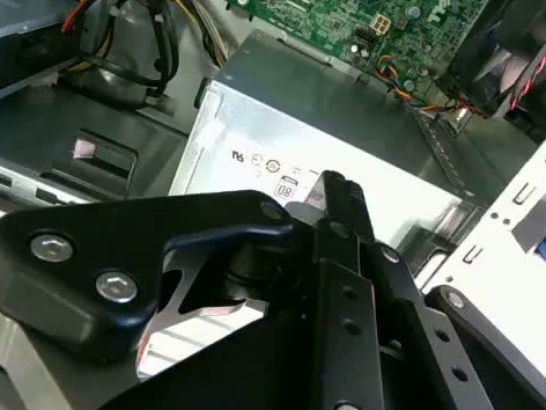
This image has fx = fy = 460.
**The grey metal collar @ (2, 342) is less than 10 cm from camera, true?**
Yes

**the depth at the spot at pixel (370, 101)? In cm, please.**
31.6 cm

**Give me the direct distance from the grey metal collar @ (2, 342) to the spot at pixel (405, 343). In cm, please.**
7.4 cm

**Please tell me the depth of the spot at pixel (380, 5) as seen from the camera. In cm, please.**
30.9 cm

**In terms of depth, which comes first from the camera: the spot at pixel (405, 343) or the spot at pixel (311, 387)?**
The spot at pixel (311, 387)

